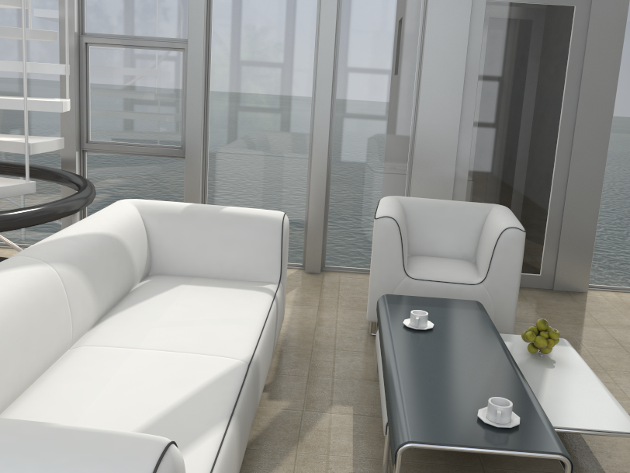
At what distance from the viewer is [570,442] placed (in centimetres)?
287

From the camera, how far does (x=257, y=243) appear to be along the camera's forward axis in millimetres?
3558

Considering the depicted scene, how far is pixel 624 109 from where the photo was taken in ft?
15.9

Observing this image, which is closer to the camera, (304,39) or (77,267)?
(77,267)

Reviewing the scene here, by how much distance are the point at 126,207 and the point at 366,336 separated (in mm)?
1494

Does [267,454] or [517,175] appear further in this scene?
[517,175]

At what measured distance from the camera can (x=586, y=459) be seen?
108 inches

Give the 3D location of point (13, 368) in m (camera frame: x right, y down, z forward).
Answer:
(-0.93, 0.40, 2.14)

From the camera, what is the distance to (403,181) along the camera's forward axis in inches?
198

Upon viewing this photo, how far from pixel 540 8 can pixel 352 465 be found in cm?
345

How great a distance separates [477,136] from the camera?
15.9 ft

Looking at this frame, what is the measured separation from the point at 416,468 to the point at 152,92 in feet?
11.3

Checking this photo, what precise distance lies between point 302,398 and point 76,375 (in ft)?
3.66

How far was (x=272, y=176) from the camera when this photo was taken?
16.7ft

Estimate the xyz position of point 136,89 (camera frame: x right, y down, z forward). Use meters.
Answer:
(-1.29, -1.07, 4.99)

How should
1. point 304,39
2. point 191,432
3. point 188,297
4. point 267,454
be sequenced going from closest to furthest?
point 191,432 < point 267,454 < point 188,297 < point 304,39

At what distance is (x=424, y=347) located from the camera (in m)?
2.75

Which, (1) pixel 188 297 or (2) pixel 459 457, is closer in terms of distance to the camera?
(2) pixel 459 457

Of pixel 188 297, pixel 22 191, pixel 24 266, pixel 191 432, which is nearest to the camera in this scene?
pixel 191 432

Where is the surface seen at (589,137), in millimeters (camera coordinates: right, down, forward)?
(1921, -690, 4781)

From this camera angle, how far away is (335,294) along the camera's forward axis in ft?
15.2

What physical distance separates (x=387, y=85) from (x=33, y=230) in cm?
288

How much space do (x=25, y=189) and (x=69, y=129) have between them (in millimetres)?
1561
